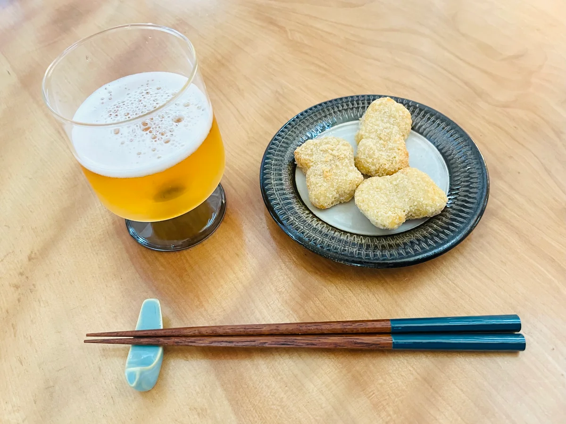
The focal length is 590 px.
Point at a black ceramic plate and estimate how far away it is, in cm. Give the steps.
Position in the image: (375, 246)
Opposite edges: (260, 180), (487, 197)
Size in the image = sqrt((487 - 260)^2 + (197 - 180)^2) = 228 px
Physical size ≈ 13.1 cm
Distance from the camera = focal length * physical size / size in the image = 590 * 13.1 / 228 = 33.9 cm
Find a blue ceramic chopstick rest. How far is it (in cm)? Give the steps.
Position in the image: (145, 354)
Opposite edges: (139, 390), (152, 299)
Size in the image = sqrt((152 - 139)^2 + (390 - 299)^2) = 92 px
Physical size ≈ 4.8 cm
Distance from the camera = focal length * physical size / size in the image = 590 * 4.8 / 92 = 30.8 cm
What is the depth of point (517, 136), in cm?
38.4
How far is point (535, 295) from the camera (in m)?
0.314
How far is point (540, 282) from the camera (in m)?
0.318
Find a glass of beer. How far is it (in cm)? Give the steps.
Position in the image: (142, 130)
Opposite edges: (98, 34), (193, 244)
Size in the image = sqrt((193 - 98)^2 + (244 - 34)^2) = 230 px
Physical size ≈ 12.8 cm
Distance from the camera = focal length * physical size / size in the image = 590 * 12.8 / 230 = 32.8 cm
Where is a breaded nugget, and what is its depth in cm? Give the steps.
Position in the image: (399, 198)
Opposite edges: (356, 203), (445, 194)
Size in the image = sqrt((445 - 356)^2 + (203 - 194)^2) = 89 px
Physical size ≈ 5.0 cm
Distance from the camera = focal length * physical size / size in the image = 590 * 5.0 / 89 = 33.1 cm
